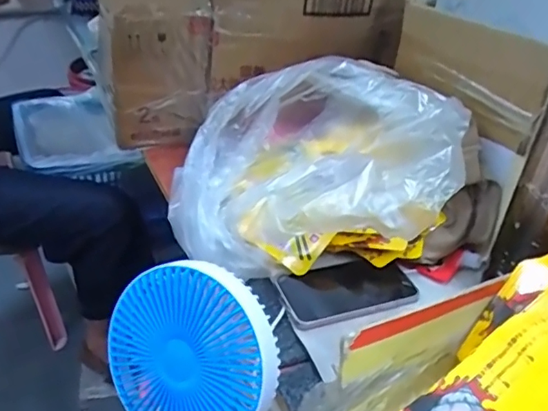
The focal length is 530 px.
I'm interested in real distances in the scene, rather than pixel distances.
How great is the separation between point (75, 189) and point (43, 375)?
1.660ft

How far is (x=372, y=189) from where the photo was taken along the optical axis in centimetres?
51.5

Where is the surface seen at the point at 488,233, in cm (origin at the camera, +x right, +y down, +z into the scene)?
(27.1, 3.5, 66.9)

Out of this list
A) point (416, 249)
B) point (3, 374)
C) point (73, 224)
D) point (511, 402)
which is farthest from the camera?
point (3, 374)

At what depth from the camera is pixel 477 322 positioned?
0.518 metres

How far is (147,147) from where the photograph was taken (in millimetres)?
908

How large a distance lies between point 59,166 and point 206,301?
0.782 meters

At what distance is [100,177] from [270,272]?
2.224 ft

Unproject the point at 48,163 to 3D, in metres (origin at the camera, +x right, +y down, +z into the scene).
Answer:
(-0.478, -0.089, 1.126)

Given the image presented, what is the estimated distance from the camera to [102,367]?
4.037 feet

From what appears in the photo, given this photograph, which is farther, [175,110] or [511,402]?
[175,110]

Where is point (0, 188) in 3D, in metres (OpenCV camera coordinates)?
(-0.524, -0.032, 1.016)

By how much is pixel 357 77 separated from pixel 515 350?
1.171 ft

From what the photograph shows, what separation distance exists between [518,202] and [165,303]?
1.277ft

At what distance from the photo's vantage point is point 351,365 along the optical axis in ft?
1.465

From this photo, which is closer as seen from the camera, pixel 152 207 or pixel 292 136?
pixel 292 136

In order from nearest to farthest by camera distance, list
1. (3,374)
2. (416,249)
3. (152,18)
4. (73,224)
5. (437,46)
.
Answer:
(416,249) → (437,46) → (152,18) → (73,224) → (3,374)

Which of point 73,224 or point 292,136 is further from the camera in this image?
point 73,224

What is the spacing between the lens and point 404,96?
0.616 meters

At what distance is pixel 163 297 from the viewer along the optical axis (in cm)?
48.5

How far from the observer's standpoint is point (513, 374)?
0.442m

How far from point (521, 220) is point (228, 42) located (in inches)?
20.13

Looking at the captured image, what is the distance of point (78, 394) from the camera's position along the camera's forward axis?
1.231 m
